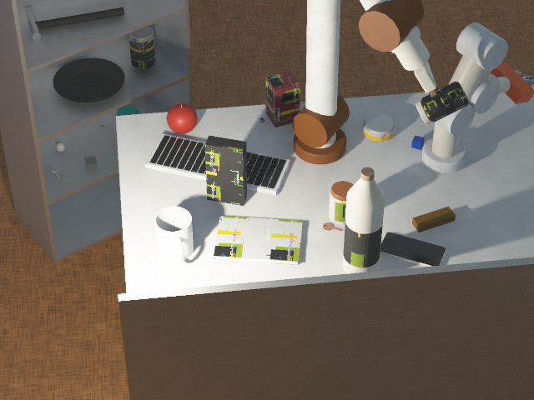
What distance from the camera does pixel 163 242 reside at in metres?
3.15

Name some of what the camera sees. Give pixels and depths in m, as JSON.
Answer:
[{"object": "jar", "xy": [448, 98], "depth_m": 3.117}]

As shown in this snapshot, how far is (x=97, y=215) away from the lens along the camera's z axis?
182.21 inches

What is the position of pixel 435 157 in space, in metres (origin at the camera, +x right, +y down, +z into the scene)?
(0.438, -0.112, 3.414)

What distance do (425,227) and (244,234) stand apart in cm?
45.1

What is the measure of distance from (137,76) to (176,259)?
4.208 feet

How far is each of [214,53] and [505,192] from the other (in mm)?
2198

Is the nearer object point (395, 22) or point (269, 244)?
point (395, 22)

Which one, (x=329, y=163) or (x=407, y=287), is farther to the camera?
(x=329, y=163)

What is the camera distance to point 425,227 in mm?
3261

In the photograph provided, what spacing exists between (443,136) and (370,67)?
1930 millimetres

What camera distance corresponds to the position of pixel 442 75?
17.136 ft

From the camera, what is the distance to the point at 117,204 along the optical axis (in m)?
4.67

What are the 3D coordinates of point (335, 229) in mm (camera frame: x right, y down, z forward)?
(172, 74, 3270)

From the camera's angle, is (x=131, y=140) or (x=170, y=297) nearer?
(x=170, y=297)

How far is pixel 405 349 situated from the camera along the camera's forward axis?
3006 millimetres

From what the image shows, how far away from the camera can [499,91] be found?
3.38m

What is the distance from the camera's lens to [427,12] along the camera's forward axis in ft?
18.15
